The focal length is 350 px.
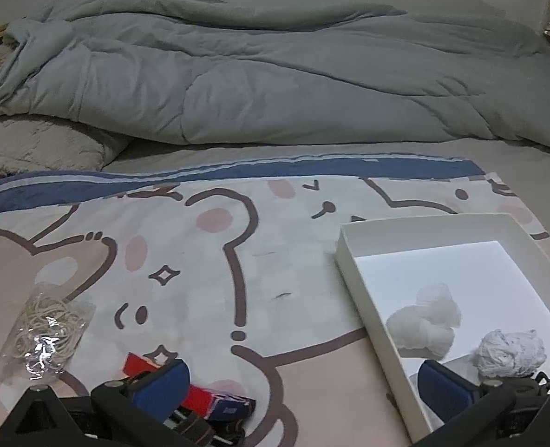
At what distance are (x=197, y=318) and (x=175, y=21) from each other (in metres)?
0.739

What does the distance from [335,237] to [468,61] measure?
73.2cm

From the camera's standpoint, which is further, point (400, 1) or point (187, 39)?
point (400, 1)

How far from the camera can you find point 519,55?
34.89 inches

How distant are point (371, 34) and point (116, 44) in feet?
2.105

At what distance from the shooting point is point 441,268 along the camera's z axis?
0.394m

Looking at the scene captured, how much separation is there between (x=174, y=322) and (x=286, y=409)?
0.479 feet

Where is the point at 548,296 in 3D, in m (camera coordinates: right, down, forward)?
(0.359, 0.081, 0.345)

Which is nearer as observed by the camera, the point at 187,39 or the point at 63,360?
the point at 63,360

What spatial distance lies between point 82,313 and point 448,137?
78.4cm

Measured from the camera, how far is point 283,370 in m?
0.291

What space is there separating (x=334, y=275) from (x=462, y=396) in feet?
0.967

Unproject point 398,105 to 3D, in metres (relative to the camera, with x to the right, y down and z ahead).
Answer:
(0.250, -0.256, 0.669)

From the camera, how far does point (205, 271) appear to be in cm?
38.3

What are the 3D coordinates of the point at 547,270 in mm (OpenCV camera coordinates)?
(356, 46, 350)

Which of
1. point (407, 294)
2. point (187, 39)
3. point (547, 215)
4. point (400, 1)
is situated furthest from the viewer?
point (400, 1)

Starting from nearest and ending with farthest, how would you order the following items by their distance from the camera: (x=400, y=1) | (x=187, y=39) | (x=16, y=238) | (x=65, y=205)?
(x=16, y=238) → (x=65, y=205) → (x=187, y=39) → (x=400, y=1)

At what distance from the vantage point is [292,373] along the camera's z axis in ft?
0.945

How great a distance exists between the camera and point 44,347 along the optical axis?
0.278 meters

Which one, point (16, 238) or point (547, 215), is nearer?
point (16, 238)

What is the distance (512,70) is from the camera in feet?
2.597

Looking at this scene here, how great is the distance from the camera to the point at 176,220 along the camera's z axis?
0.435 m

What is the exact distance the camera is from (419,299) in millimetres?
317
